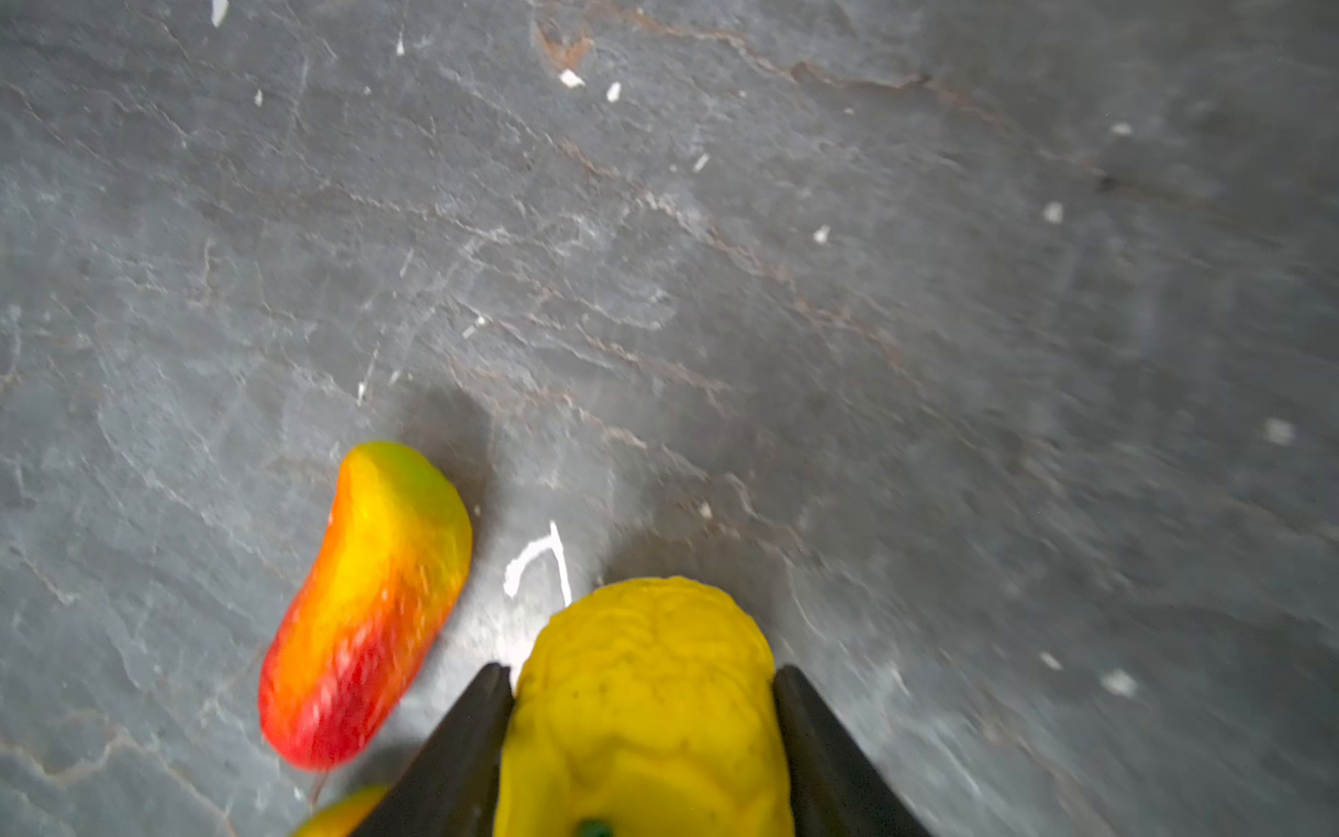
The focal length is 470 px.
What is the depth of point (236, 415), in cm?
15.6
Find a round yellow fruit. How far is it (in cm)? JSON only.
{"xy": [644, 748], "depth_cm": 7.1}
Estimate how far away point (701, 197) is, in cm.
13.2
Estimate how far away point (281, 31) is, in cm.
15.1
